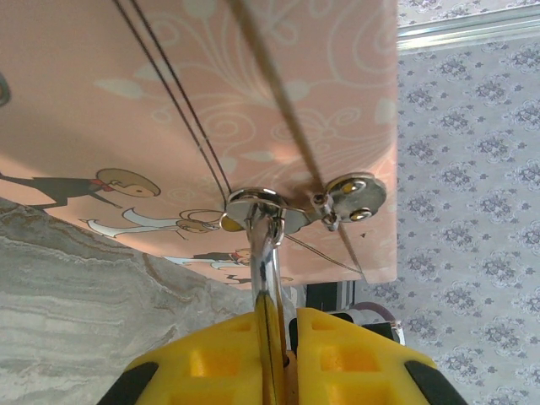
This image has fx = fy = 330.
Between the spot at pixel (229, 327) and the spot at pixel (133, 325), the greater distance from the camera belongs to the spot at pixel (133, 325).
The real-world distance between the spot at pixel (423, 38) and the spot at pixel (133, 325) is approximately 29.9 inches.
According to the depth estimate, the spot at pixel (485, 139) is 23.9 inches from the camera.
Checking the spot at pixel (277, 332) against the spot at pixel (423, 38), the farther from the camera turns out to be the spot at pixel (423, 38).
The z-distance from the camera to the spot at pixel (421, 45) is 26.9 inches.
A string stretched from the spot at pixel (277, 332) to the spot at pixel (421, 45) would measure 30.7 inches.
